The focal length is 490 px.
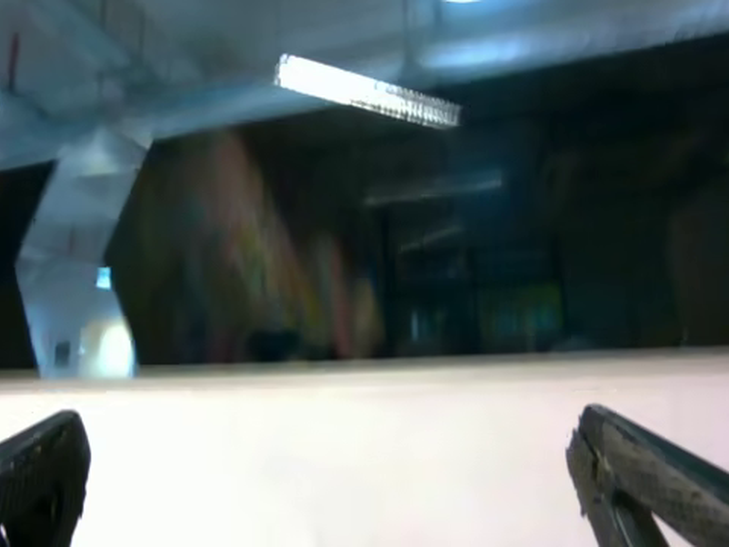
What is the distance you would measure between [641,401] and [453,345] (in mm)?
227

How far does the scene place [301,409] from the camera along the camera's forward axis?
0.680 metres

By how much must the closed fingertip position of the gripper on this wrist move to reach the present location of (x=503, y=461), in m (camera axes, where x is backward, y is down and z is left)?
(-0.514, 0.191, -0.174)

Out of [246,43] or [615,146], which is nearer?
[615,146]

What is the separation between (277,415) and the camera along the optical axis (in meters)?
0.688

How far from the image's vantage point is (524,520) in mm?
590

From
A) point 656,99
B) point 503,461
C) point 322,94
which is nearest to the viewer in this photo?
point 503,461

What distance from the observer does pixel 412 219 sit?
747 mm

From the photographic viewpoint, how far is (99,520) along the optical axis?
72.7 cm

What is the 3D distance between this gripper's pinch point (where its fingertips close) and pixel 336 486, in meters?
0.609

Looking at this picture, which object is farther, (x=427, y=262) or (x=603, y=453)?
(x=427, y=262)

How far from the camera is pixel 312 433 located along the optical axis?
2.199 ft

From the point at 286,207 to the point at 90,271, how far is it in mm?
405

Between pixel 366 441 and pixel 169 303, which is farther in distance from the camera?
pixel 169 303

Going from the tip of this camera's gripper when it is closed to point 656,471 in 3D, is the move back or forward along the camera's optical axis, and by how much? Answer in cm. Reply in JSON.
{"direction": "back", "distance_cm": 1.8}

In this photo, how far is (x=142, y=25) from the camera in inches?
33.42

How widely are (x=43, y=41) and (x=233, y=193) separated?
0.510 meters

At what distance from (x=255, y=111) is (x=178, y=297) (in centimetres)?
34.4

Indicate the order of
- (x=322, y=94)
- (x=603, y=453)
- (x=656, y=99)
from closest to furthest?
1. (x=603, y=453)
2. (x=656, y=99)
3. (x=322, y=94)

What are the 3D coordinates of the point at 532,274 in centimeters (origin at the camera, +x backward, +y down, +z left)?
(-69.3, 0.1, -22.6)

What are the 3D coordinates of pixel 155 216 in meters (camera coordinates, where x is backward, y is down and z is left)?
(-0.858, -0.103, 0.377)

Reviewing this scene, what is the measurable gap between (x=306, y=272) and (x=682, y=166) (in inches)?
20.91

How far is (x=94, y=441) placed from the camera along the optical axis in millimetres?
754

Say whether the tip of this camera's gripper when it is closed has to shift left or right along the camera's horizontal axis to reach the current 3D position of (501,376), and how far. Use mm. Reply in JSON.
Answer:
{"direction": "right", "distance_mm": 179}

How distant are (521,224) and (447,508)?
38.7 cm

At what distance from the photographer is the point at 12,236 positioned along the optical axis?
0.929 meters

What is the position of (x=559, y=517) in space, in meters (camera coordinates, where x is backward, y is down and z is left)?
(-0.582, 0.279, -0.221)
